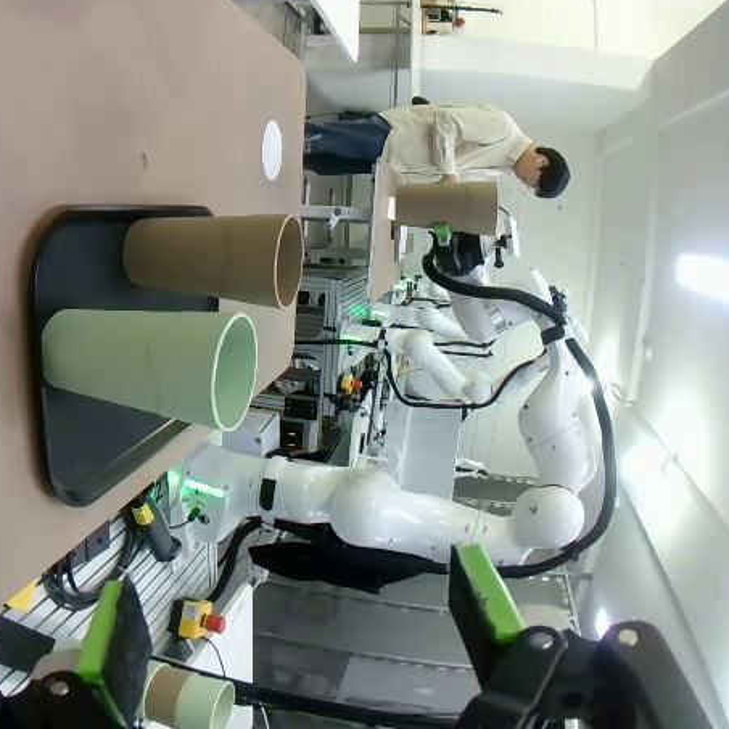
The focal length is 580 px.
1. Would the brown cup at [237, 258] appear on the left or right if this photo were shown unmirrored?
left
2. Suppose the brown cup gets flicked horizontally so it crosses the whole picture before leaving. Does it go right or left?
right
3. If the robot kept only the right half of the image, would the pale mint-green matte tapered tumbler still be visible?
no
